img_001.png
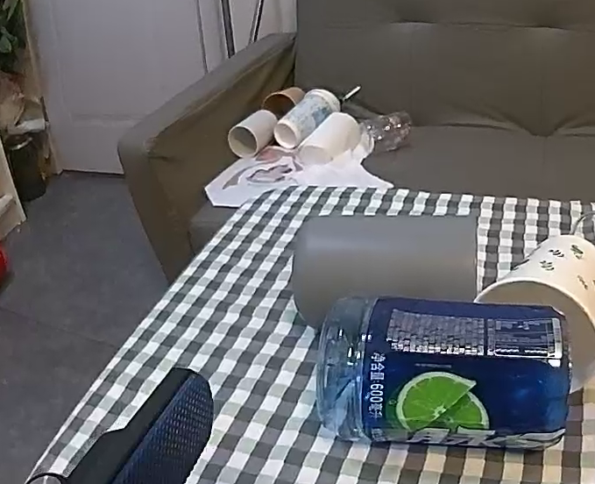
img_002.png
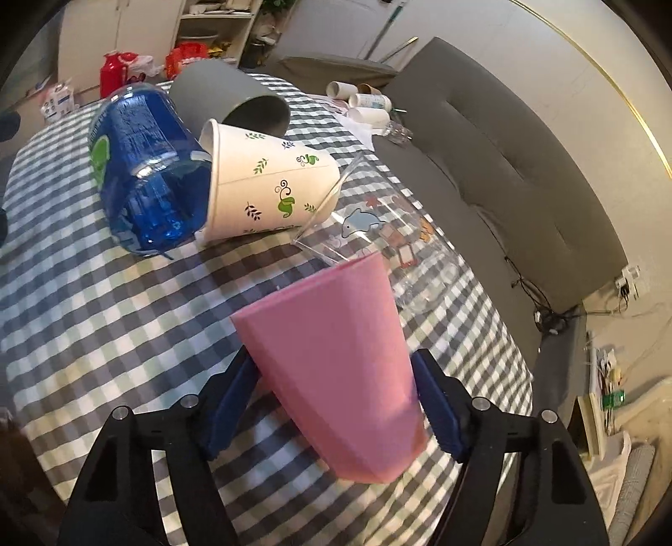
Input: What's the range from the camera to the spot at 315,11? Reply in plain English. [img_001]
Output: The image puts the spot at 315,11 at a depth of 119.5 centimeters.
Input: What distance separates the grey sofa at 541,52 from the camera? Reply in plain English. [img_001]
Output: The distance from the camera to the grey sofa at 541,52 comes out to 100.3 centimeters.
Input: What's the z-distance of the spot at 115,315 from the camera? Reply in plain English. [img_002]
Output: Relative to the camera, the spot at 115,315 sits at a depth of 10.5 centimeters.
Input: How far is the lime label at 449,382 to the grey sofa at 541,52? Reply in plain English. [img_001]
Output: Measured point to point, the lime label at 449,382 and the grey sofa at 541,52 are 101.3 centimeters apart.
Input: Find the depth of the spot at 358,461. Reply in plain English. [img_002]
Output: From the look of it, the spot at 358,461 is 8.7 centimeters from the camera.
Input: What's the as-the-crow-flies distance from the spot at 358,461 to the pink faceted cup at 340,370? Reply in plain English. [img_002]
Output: The spot at 358,461 and the pink faceted cup at 340,370 are 4.4 centimeters apart.
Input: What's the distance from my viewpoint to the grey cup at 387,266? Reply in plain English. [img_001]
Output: Along the camera's viewing axis, the grey cup at 387,266 is 28.4 centimeters out.
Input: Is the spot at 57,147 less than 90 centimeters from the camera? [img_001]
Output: No
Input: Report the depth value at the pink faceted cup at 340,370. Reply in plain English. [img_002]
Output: The z-distance from the camera to the pink faceted cup at 340,370 is 8.2 centimeters.
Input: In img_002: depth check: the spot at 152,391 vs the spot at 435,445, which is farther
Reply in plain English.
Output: Comparing how far the spot at 152,391 and the spot at 435,445 are from the camera, the farther is the spot at 435,445.
